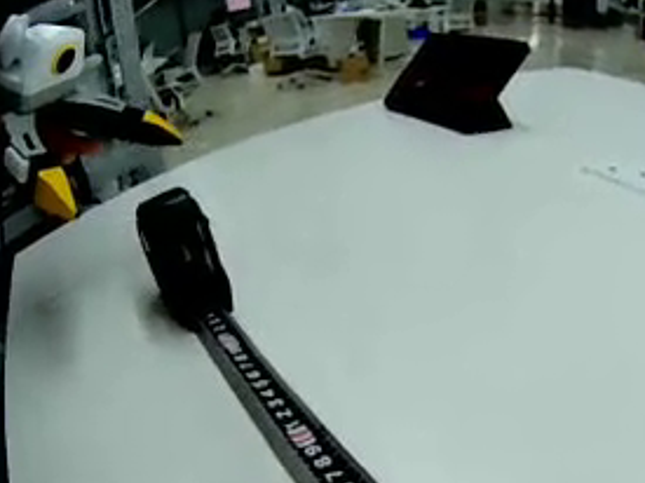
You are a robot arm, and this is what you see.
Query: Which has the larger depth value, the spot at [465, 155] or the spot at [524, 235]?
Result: spot at [465, 155]
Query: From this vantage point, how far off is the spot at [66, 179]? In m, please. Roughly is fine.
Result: 0.34
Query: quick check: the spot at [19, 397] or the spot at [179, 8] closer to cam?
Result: spot at [19, 397]
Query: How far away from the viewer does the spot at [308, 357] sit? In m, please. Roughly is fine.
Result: 0.29
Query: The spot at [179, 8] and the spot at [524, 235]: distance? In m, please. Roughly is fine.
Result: 6.12
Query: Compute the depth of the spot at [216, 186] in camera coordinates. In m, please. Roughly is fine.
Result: 0.58
